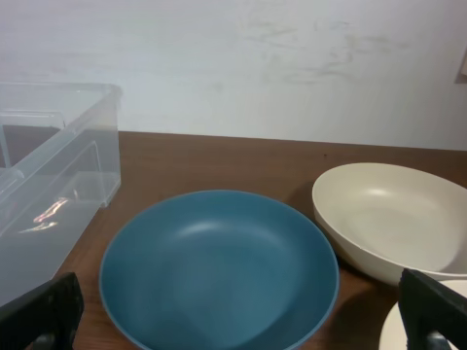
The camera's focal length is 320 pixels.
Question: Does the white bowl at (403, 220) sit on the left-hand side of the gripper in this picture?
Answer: Nope.

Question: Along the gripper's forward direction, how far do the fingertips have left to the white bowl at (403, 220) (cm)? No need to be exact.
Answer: 27 centimetres.

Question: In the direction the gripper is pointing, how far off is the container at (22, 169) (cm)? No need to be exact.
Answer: 14 centimetres.

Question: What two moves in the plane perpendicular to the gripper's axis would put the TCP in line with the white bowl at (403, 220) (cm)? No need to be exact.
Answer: Right by 22 centimetres, down by 15 centimetres.

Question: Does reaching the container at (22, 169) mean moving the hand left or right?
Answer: Left.

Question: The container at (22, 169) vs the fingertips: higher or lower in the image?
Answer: Higher.

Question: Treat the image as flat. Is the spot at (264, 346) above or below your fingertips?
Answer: Below.

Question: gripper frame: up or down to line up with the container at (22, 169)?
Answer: Down.

